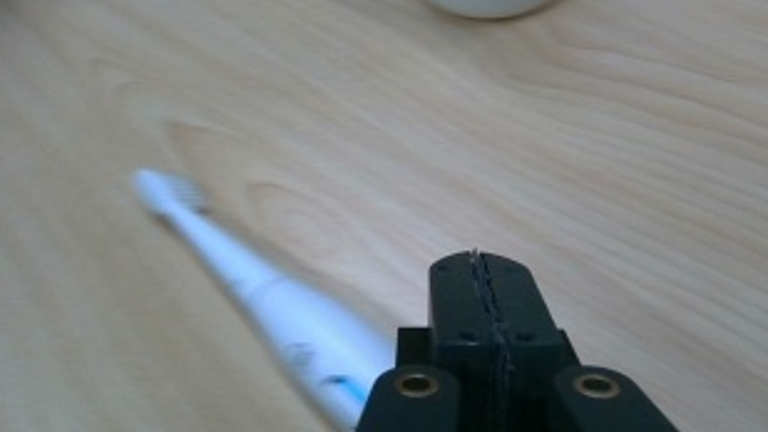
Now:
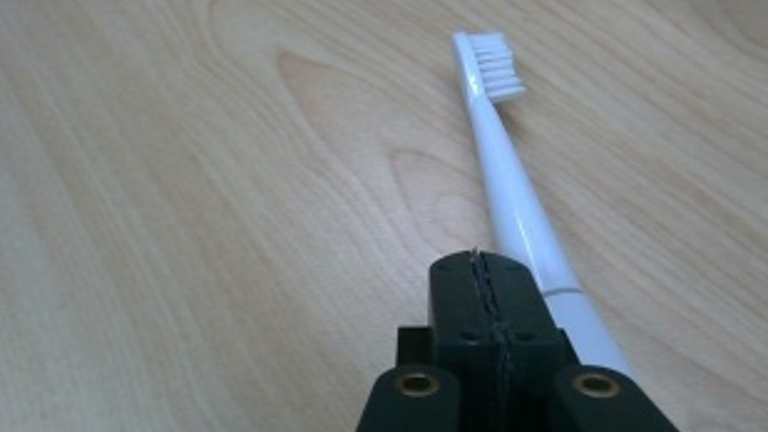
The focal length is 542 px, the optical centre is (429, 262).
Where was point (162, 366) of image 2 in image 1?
[74, 364]
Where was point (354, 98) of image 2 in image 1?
[224, 150]
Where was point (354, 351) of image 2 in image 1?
[218, 333]
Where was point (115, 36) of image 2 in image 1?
[40, 123]
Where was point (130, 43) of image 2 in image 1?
[52, 128]
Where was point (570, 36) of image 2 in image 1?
[384, 87]
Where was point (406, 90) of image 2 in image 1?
[263, 140]
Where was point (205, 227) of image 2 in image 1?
[108, 259]
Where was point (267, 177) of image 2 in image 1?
[157, 216]
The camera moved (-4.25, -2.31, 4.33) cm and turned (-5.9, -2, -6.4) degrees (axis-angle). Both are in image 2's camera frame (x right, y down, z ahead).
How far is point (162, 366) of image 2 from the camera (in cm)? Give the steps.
In image 1: (74, 364)
Lens distortion: small
Corrected for the turn = (74, 364) rotated by (5.9, 2, 6.4) degrees = (98, 268)
Disparity in y = 268 − 366 = -98 px
Pixels from centre = 268 − 262 = 6 px
Depth = (focal length × move down − pixels from centre × move ahead) ÷ disparity = (542 × (-2.31) − 6 × 4.33) ÷ (-98) = (-1252.02 − 25.98) ÷ (-98) = -1278 ÷ (-98) = 13.0 cm
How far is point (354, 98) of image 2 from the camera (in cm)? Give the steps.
In image 1: (224, 150)
Lens distortion: small
Corrected for the turn = (224, 150) rotated by (5.9, 2, 6.4) degrees = (257, 70)
Disparity in x = 257 − 354 = -97 px
Pixels from centre = 257 − 429 = -172 px
Depth = (focal length × move right − pixels from centre × move ahead) ÷ disparity = (542 × (-4.25) − (-172) × 4.33) ÷ (-97) = (-2303.5 − (-744.76)) ÷ (-97) = -1558.74 ÷ (-97) = 16.1 cm
